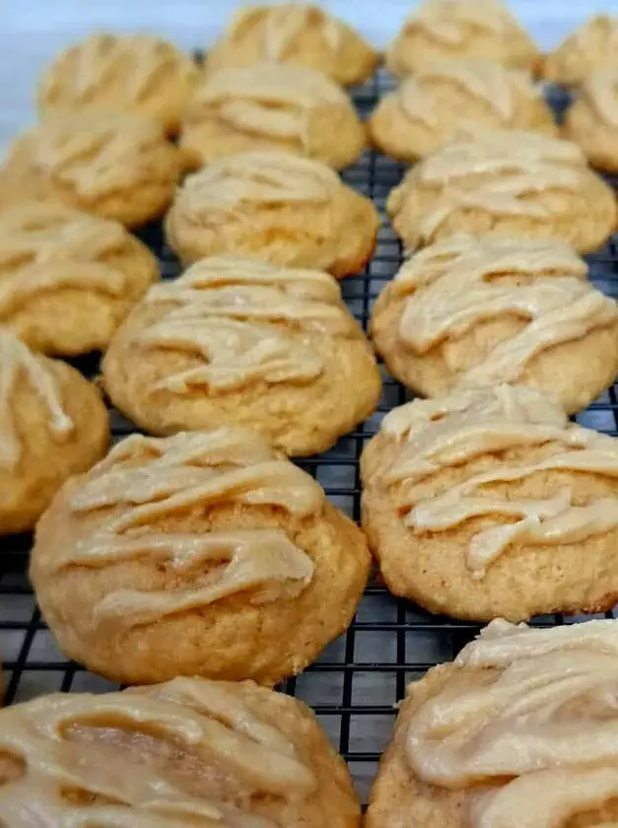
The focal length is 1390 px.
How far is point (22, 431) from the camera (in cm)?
29.7
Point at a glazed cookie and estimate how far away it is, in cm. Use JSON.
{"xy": [196, 562], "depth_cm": 26.0}
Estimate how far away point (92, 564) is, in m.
0.265
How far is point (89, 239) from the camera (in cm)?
34.3
